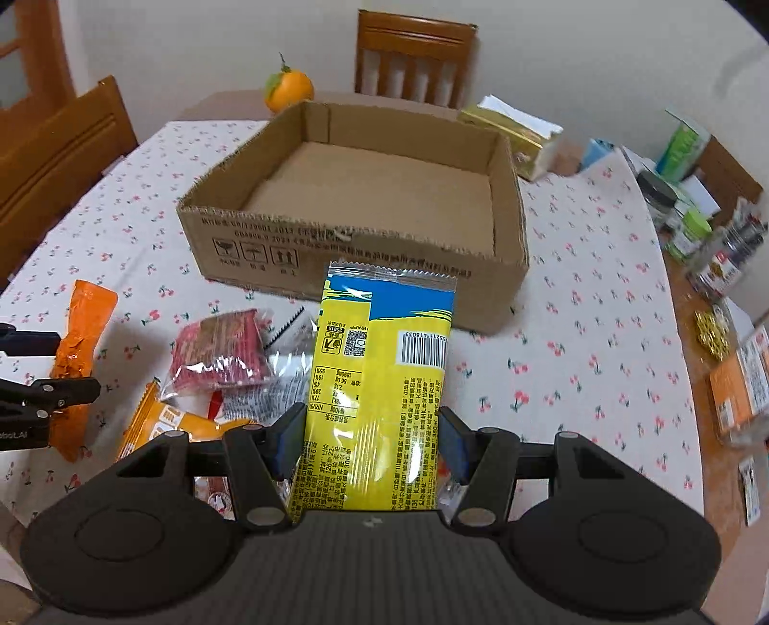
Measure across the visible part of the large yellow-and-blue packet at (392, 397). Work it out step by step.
Actual span: about 5.2 cm
Endpoints: (309, 390), (439, 402)
Span in the image = sqrt((439 - 309)^2 + (402 - 390)^2) = 131 px
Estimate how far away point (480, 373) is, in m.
0.256
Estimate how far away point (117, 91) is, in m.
0.389
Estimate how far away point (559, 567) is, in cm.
4.0
